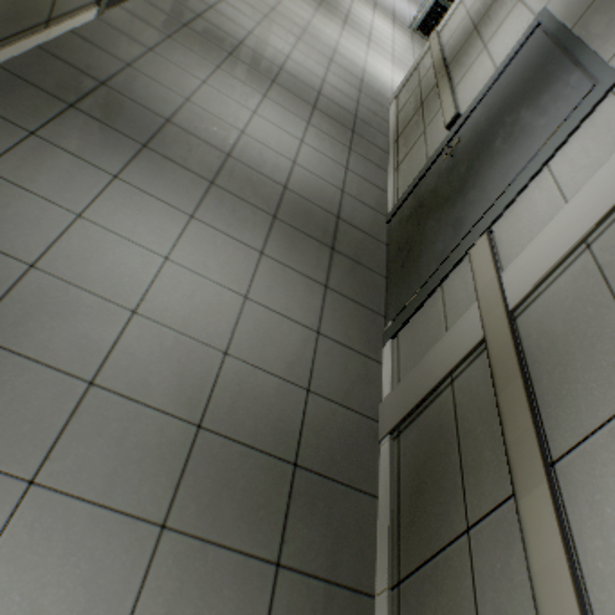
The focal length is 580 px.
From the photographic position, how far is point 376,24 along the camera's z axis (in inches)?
437

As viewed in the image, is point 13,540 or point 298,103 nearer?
point 13,540

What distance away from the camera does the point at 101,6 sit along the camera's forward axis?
5068 mm

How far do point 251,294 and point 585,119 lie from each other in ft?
7.09

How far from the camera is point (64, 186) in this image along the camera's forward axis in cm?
349

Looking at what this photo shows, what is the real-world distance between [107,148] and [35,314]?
1.54 m

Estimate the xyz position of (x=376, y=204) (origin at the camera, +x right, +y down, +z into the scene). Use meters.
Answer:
(0.68, -0.99, 5.42)

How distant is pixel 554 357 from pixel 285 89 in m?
4.94

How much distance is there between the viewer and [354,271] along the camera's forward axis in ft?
14.5

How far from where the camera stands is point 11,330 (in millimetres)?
2714

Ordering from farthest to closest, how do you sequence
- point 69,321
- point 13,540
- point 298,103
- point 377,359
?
point 298,103, point 377,359, point 69,321, point 13,540

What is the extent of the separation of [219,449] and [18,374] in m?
0.88

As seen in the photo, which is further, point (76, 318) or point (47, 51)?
point (47, 51)

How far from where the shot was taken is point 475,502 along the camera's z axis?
2286 mm

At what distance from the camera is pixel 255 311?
355 centimetres

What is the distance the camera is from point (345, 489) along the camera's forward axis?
296cm

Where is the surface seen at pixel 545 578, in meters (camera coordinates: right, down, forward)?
(0.74, 0.83, 1.72)

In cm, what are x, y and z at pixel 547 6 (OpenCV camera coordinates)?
(184, -232, 407)

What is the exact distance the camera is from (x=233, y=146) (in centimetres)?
479

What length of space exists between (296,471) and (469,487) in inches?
35.2

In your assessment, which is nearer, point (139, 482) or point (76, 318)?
point (139, 482)

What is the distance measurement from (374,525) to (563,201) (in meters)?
1.85

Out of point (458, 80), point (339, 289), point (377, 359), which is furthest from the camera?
point (458, 80)
